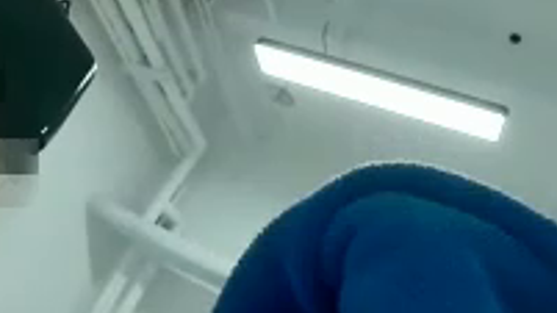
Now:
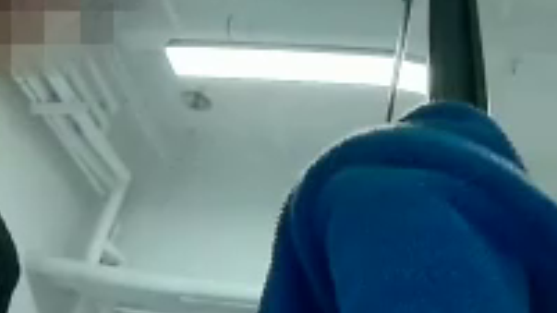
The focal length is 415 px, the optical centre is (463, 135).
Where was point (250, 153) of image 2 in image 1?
[338, 149]
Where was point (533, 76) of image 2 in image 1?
out of view
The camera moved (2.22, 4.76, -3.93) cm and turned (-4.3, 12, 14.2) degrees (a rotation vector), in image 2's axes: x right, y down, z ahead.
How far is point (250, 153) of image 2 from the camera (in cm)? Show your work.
In image 1: (338, 149)
Lens distortion: too large to triangulate
Depth ≈ 259.4 cm
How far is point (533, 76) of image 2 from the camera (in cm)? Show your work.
In image 1: out of view, so can't triangulate
Depth ≈ 246.8 cm
